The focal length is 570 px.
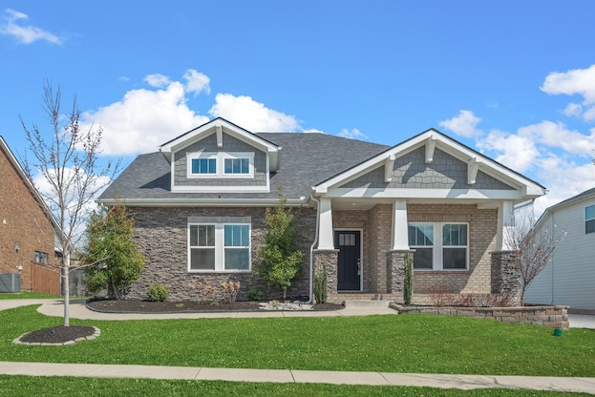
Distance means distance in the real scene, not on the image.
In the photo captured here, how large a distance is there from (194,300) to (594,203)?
16.6m

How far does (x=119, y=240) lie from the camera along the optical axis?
60.3 ft

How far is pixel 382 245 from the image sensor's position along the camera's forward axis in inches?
751

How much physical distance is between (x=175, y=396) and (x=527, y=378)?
5.55 meters

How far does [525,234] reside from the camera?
1888 centimetres

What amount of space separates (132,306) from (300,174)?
8255mm

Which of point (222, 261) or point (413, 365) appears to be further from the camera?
point (222, 261)

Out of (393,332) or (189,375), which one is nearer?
(189,375)

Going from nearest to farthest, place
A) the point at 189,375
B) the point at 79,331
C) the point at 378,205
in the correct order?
the point at 189,375, the point at 79,331, the point at 378,205

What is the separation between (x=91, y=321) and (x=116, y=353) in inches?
180

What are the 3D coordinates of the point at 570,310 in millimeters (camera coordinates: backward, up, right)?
(-24147, -4726, 11501)

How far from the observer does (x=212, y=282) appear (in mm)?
19860

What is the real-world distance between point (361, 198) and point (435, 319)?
17.2 feet

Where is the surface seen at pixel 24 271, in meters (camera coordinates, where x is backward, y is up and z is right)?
(-31.76, -4.04, -15.09)

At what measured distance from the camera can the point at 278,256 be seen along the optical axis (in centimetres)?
1861

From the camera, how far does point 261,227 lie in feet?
65.8

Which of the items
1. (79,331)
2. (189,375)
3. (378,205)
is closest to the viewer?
(189,375)

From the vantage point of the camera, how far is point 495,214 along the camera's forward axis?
20.0 meters

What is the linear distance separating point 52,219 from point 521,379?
10.9 meters

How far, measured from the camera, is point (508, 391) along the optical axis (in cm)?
811

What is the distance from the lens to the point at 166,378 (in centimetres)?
850

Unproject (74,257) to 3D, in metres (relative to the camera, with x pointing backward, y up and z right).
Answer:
(-16.56, -1.69, -6.44)

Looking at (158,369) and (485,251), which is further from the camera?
(485,251)
